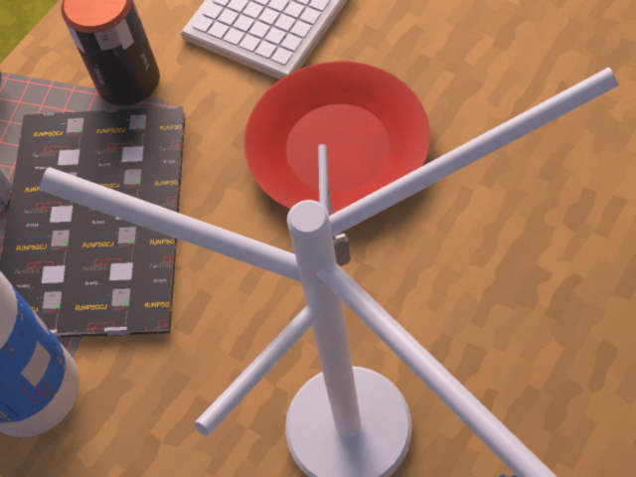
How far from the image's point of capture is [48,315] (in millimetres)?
890

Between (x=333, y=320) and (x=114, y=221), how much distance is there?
38.9cm

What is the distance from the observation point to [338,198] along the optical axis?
924 mm

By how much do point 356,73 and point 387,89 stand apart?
0.04m

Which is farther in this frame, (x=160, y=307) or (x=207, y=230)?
(x=160, y=307)

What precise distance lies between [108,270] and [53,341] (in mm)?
110

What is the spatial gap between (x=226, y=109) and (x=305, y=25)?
120mm

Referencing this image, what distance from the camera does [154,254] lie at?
2.983 feet

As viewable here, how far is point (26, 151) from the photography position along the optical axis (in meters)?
0.97

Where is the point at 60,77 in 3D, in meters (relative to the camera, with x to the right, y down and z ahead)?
(-0.266, -0.166, 1.029)

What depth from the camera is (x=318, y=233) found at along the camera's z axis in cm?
50.4

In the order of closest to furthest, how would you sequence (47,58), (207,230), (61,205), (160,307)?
(207,230)
(160,307)
(61,205)
(47,58)

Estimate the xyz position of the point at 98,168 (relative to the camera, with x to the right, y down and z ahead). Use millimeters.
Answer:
(-210, -67, 958)

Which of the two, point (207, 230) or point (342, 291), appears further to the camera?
point (207, 230)

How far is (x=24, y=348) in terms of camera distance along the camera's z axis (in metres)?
0.75

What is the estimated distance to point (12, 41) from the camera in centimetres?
191.3

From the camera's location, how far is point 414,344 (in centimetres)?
48.9
